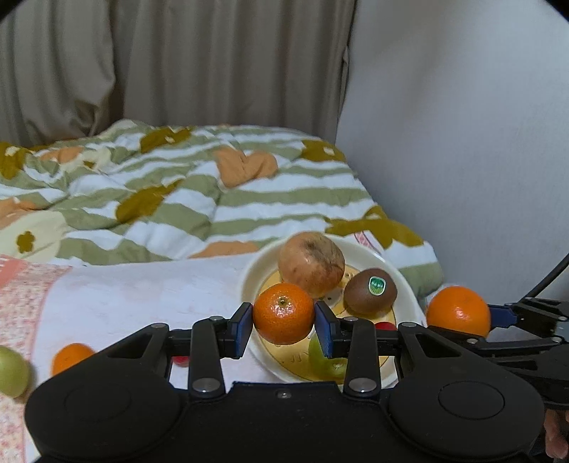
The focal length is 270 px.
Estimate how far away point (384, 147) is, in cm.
93.9
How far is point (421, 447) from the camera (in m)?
0.037
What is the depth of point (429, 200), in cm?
76.5
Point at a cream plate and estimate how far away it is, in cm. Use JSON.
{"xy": [249, 281], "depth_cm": 27.5}
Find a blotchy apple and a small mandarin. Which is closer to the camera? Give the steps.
Blotchy apple: at (311, 264), depth ≈ 25.6 cm
Small mandarin: at (283, 313), depth ≈ 13.7 cm
Comparison: 13.7 < 25.6
Answer: small mandarin
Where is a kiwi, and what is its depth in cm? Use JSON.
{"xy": [370, 292], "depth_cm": 26.7}
